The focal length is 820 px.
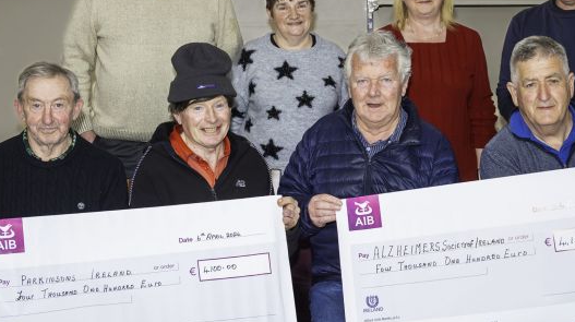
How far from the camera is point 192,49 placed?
3.04 m

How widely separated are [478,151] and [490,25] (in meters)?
1.77

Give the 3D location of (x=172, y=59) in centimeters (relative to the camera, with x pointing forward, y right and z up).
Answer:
(301, -42, 37)

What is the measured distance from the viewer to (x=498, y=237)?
8.66 ft

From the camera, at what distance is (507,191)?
2.64 meters

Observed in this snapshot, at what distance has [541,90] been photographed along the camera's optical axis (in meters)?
2.77

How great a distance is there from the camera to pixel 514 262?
2637 mm

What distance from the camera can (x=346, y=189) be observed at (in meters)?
2.90

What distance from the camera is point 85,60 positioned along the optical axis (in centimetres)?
375

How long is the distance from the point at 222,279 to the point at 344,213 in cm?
45

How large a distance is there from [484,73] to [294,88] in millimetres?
918

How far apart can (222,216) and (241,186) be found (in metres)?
0.31

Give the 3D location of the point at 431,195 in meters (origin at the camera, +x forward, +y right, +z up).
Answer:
(2.65, 0.47, -0.11)

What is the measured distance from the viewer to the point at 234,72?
3.67m

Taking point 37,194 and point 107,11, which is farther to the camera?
point 107,11

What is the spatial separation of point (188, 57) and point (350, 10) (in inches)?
94.4

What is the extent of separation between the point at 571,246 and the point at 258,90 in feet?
5.01

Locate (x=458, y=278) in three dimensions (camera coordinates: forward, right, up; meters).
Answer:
(2.64, 0.55, -0.38)

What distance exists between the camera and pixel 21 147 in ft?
9.73

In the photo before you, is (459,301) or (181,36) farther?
(181,36)

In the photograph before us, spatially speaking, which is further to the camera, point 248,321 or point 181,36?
point 181,36
